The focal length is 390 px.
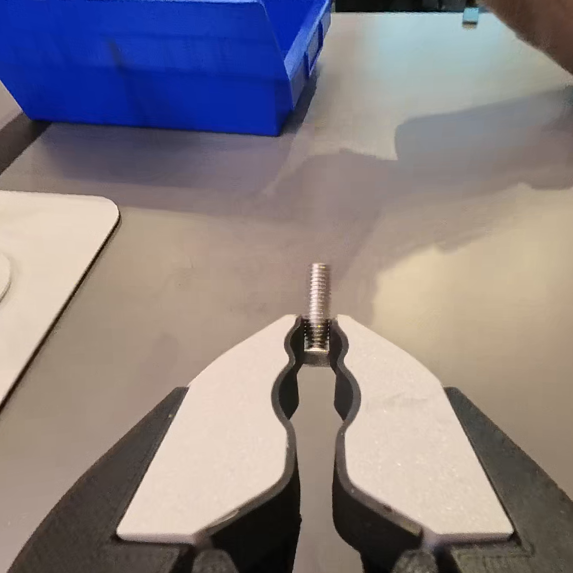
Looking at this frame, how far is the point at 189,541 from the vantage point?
0.187 ft

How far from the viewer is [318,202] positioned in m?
0.326

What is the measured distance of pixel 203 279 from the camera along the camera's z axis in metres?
0.280

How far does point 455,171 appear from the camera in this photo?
0.338m

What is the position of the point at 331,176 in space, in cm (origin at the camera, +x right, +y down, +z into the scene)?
(4.1, -8.8, 34.9)

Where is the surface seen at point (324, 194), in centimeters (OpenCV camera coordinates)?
(3.4, -7.0, 33.3)

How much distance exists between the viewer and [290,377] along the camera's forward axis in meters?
0.096

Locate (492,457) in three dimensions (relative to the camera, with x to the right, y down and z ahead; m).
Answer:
(0.041, 0.034, 0.068)

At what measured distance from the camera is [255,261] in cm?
28.8

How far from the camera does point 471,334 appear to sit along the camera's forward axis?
0.225m

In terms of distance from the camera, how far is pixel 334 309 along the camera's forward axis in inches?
9.83

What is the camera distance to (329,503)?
169 mm
